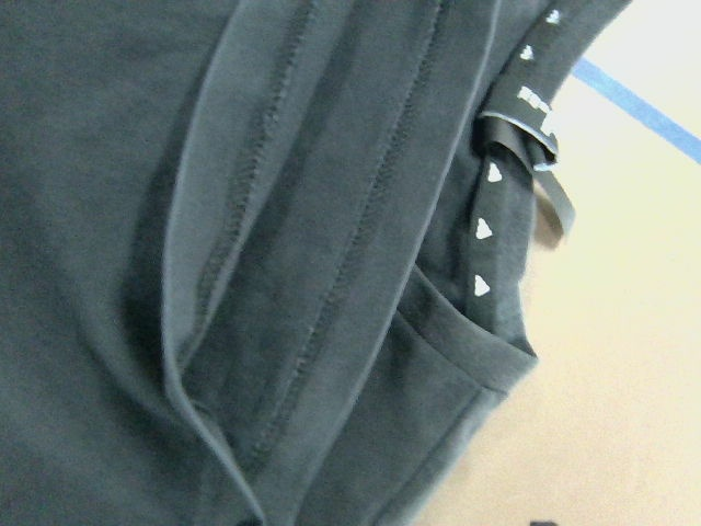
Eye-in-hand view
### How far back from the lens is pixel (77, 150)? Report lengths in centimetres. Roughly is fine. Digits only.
15

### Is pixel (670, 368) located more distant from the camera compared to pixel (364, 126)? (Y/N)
Y

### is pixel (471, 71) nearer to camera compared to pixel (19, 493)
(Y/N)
N

